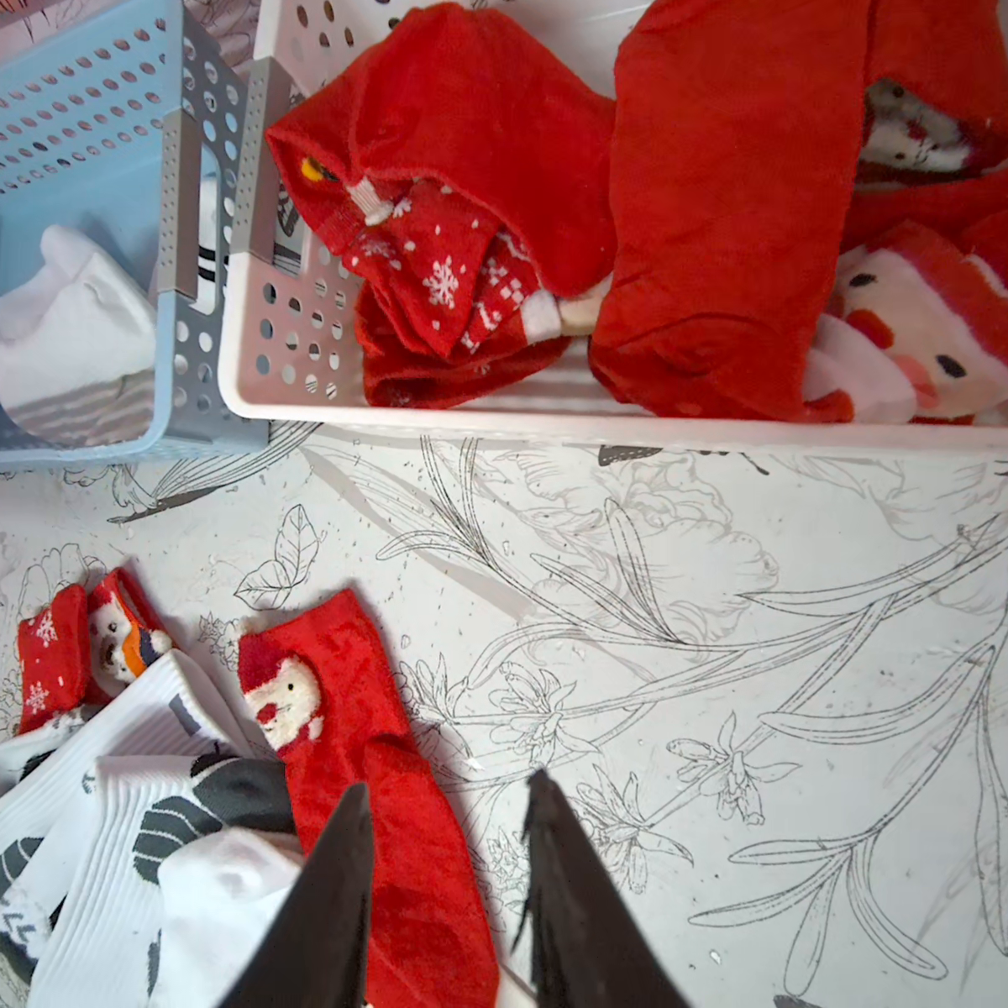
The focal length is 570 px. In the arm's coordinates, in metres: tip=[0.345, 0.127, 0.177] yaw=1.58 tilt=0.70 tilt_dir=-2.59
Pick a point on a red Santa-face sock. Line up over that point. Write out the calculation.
Red Santa-face sock: pixel (314, 669)
Where the gripper would land: (604, 666)
Gap right in the picture ≈ -0.150 m
Gap up in the picture ≈ -0.012 m
Picture right, in the arm's axes = (cos(yaw), sin(yaw)) = (cos(1.58), sin(1.58)) = (-0.009, 1.000)
Picture up, in the arm's axes = (-sin(yaw), cos(yaw)) = (-1.000, -0.009)
Move = gap right × picture right + gap up × picture up = -0.150 × (-0.009, 1.000) + (-0.012) × (-1.000, -0.009) = (0.013, -0.150) m
Goal = tip + move = (0.345, 0.127) + (0.013, -0.150) = (0.358, -0.023) m
Distance to move = √(0.013² + (-0.150)²) = 0.151 m
Lined up before moving (within 0.02 m)? 0.151 ≥ 0.02, so no
